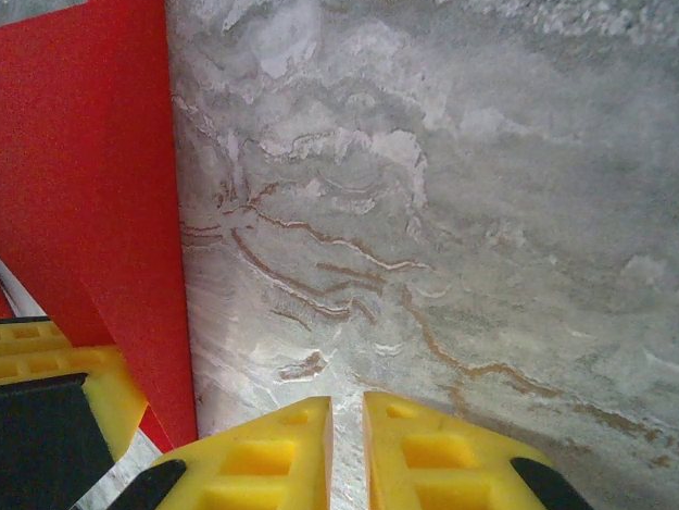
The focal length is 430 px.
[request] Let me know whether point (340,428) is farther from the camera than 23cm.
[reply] No.
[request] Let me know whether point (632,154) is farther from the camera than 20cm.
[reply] No.
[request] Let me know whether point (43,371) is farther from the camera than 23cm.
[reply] No.
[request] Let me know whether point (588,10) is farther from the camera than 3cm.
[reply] Yes.
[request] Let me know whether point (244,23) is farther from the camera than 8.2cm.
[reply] Yes.
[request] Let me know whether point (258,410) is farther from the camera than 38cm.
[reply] No.
